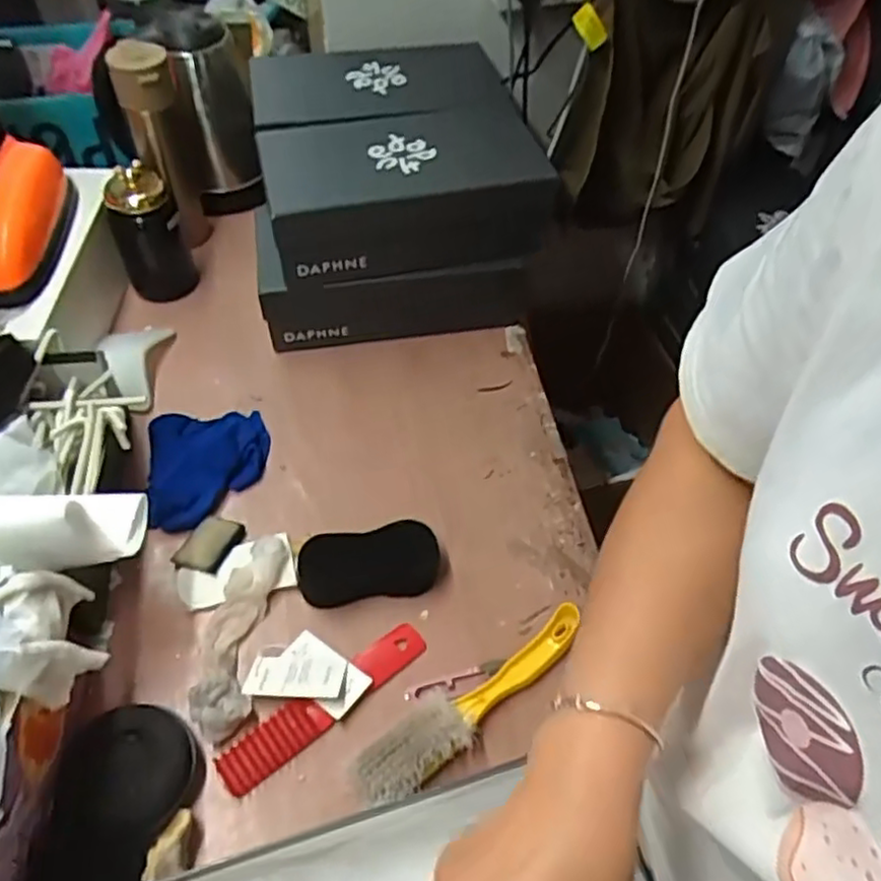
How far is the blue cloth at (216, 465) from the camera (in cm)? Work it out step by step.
Edges: (149, 471), (265, 470)
Physical size parallel to the image plane ~ 11.6 cm
Size in pixels = sqrt((265 - 149)**2 + (471 - 470)**2) = 116 px
Focal length ~ 720 px
Depth = focal length * physical size / size in pixels = 720 * 11.6 / 116 = 72.0 cm
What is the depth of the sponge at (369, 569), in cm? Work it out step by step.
Edges: (296, 574), (441, 553)
Physical size parallel to the image plane ~ 13.4 cm
Size in pixels = sqrt((441 - 296)**2 + (574 - 553)**2) = 147 px
Depth = focal length * physical size / size in pixels = 720 * 13.4 / 147 = 65.6 cm
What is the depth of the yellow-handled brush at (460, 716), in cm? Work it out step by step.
Edges: (359, 796), (580, 613)
Physical size parallel to the image plane ~ 23.1 cm
Size in pixels = sqrt((580 - 359)**2 + (796 - 613)**2) = 287 px
Depth = focal length * physical size / size in pixels = 720 * 23.1 / 287 = 58.0 cm
